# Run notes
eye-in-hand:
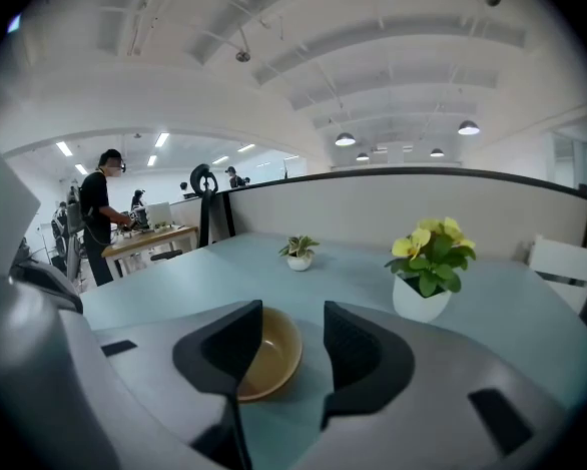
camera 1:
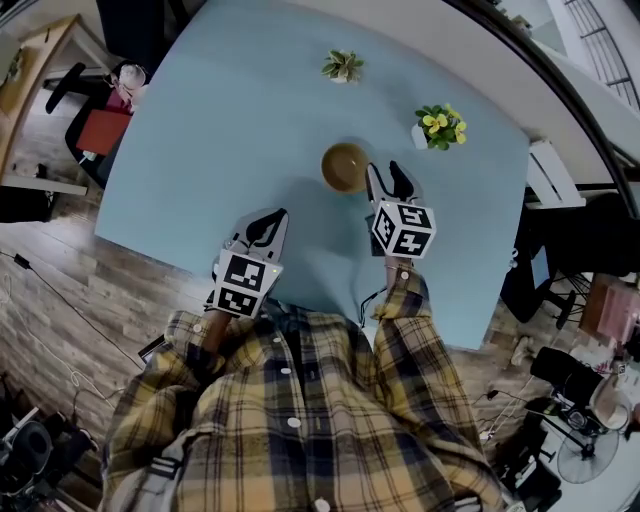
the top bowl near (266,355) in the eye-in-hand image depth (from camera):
0.16 m
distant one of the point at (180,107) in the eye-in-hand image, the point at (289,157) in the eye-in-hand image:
the point at (289,157) in the eye-in-hand image
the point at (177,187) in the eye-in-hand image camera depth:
3.78 m
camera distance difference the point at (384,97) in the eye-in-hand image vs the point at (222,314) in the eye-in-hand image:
2.58 m
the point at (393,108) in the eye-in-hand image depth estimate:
2.92 m
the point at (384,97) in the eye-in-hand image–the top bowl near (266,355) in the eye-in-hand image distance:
5.04 m
